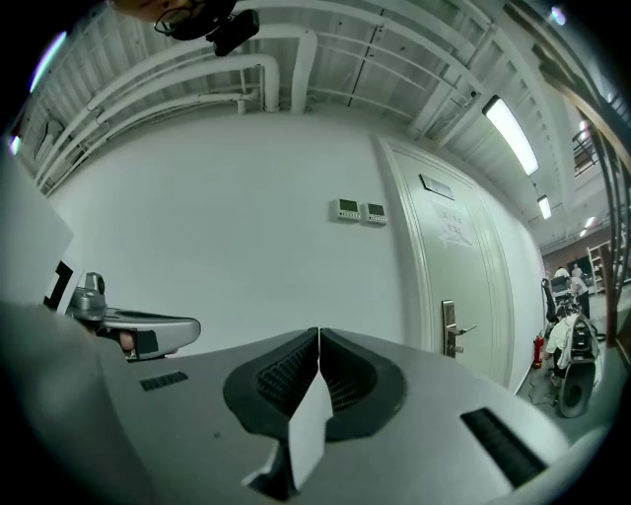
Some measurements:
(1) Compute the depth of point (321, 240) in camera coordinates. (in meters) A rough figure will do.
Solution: around 0.47 m
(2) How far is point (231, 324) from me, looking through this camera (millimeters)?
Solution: around 349 mm
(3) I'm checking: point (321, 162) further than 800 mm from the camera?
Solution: no
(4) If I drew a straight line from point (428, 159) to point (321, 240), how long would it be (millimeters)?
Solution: around 1084 mm
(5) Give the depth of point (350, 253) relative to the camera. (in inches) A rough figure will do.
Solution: around 19 in
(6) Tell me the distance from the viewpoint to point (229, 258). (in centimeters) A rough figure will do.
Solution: around 41 cm
